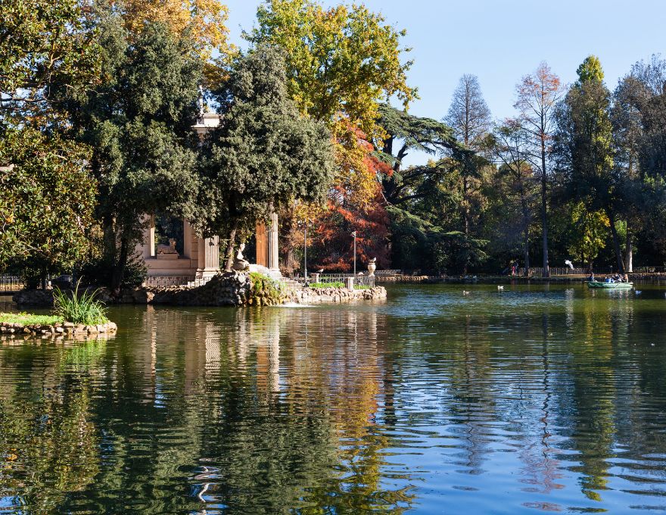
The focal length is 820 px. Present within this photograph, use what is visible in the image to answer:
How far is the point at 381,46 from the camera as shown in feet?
135

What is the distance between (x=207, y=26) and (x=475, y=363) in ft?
114

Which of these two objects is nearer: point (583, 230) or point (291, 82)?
point (291, 82)

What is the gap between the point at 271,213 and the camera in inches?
1560

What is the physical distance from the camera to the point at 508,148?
71.8 meters

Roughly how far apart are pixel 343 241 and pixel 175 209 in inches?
1383

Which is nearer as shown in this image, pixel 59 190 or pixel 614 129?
pixel 59 190

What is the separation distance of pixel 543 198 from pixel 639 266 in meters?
14.4

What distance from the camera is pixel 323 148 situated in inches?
1442

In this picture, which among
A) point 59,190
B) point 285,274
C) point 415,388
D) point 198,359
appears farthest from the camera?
point 285,274

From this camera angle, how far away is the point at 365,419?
1010 cm

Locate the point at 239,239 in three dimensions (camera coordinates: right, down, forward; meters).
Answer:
(-4.64, -0.88, 40.62)

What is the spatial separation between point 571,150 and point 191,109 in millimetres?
38245

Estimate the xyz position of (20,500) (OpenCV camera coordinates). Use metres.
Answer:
(-2.62, 2.04, 6.88)

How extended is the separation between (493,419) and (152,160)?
1068 inches

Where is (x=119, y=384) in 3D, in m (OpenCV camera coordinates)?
(-3.37, 2.01, 12.95)

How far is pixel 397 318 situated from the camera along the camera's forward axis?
92.5 feet

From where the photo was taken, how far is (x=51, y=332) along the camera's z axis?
21078 mm

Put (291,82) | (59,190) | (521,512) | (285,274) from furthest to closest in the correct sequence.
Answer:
(285,274) > (291,82) > (59,190) > (521,512)

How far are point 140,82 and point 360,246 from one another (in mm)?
34966

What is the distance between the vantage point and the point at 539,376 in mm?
13773

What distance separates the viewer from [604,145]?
65.3 metres
